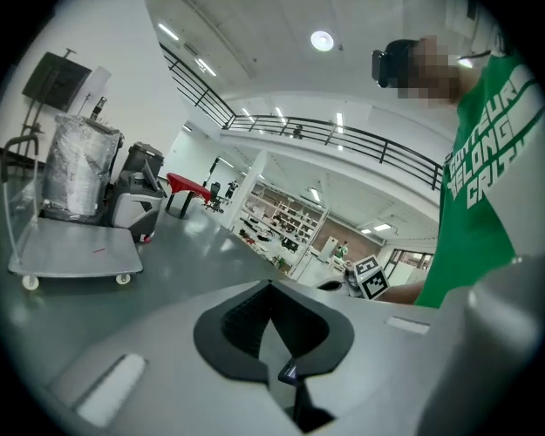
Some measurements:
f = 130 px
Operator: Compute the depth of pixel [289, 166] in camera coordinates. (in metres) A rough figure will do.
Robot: 4.3 m
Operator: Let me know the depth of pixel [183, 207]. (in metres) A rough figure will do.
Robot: 2.5 m
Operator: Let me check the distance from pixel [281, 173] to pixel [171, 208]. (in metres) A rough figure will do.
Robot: 4.1 m
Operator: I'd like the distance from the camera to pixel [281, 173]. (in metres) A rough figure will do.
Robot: 5.3 m
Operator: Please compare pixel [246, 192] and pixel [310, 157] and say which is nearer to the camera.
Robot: pixel [310, 157]
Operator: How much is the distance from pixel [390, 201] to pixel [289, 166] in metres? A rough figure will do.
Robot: 3.2 m
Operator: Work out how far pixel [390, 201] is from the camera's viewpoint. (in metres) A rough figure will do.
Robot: 2.6 m
